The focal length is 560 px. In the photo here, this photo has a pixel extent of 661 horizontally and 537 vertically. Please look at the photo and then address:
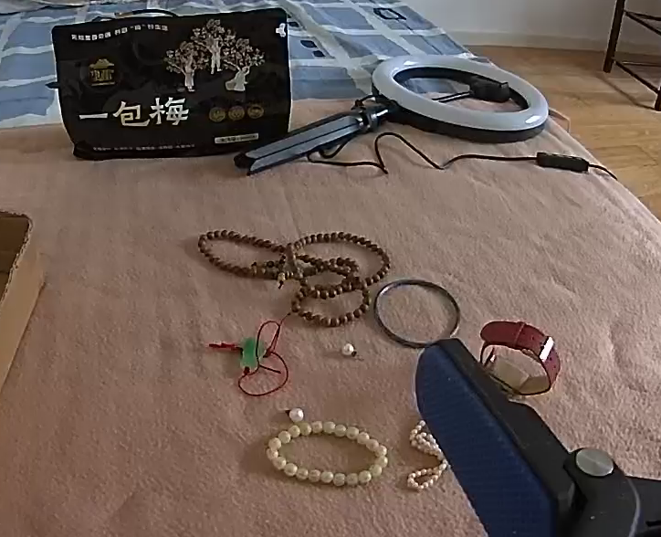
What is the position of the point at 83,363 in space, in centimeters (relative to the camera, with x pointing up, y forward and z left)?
(-7.0, 36.0, 16.6)

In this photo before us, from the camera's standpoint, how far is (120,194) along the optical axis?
50.9cm

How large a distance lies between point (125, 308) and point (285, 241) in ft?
0.495

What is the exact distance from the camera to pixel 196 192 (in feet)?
1.729

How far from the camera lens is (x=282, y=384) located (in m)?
0.373

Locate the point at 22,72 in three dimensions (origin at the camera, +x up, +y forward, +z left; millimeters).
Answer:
(297, 732, 465)

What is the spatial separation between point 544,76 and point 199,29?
160.9 cm

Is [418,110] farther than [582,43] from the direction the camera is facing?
No

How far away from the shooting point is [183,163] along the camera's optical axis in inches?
22.14

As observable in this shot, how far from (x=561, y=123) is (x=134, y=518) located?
2.420 ft

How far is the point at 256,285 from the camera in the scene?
441 mm

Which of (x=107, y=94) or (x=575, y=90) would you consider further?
(x=575, y=90)

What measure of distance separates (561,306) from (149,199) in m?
0.388

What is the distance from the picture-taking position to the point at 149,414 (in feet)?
1.113

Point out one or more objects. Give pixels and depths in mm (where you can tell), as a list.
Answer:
- ring light (457, 97)
- cream bead bracelet (328, 455)
- red watch (521, 363)
- green charm (253, 357): 386 mm
- dark bangle (416, 311)
- black snack bag (174, 88): 523 mm

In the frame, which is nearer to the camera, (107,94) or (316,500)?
(316,500)

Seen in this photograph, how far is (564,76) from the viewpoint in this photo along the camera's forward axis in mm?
1817

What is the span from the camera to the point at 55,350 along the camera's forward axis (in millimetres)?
362
